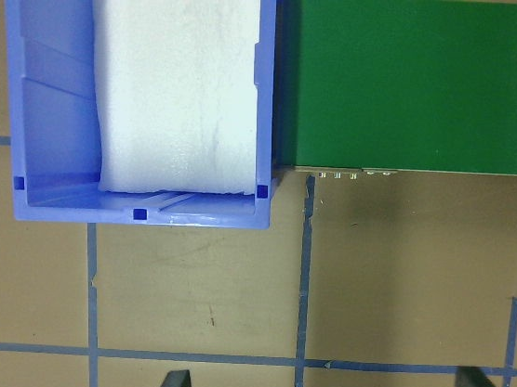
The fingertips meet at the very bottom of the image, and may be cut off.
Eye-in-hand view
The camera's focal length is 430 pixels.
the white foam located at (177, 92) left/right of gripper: Left.
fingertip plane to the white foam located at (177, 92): 11.1 in.
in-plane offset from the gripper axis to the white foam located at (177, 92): 4.8 in to the left and 6.2 in up.
